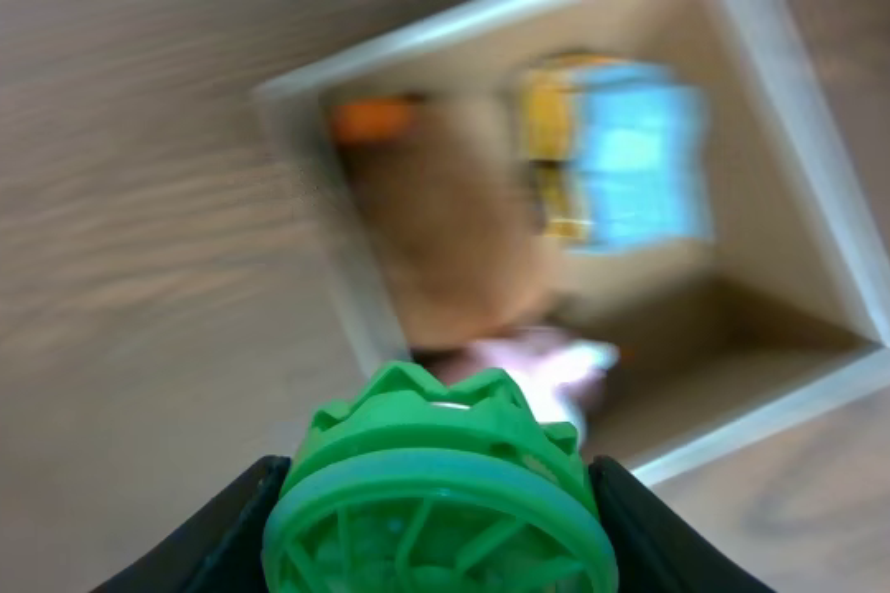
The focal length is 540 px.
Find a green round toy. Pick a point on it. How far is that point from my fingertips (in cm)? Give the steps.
Where the fingertips would meet: at (421, 487), depth ≈ 9.5 cm
Green round toy: at (435, 501), depth ≈ 6.5 cm
Ahead = object depth - fingertip depth = 6.5 - 9.5 = -3.0 cm
Right of the fingertips ≈ 0.2 cm
Down from the fingertips ≈ -0.9 cm
Total distance = sqrt(ahead^2 + right^2 + down^2) = sqrt((-3.0)^2 + 0.2^2 + (-0.9)^2) = 3.1 cm
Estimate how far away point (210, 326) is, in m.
0.289
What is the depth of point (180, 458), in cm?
28.5
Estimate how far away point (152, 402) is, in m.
0.285
